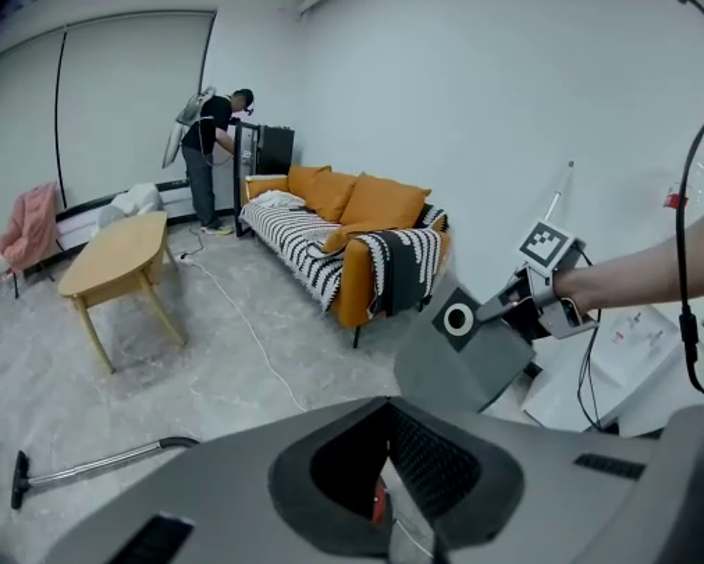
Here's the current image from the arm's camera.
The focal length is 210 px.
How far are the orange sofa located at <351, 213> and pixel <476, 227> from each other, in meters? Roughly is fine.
0.75
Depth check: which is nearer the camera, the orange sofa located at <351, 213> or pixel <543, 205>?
pixel <543, 205>
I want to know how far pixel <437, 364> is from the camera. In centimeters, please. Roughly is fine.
38
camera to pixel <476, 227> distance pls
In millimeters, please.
1017
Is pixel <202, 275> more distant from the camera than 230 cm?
Nope.
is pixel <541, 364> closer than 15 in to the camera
Nope.
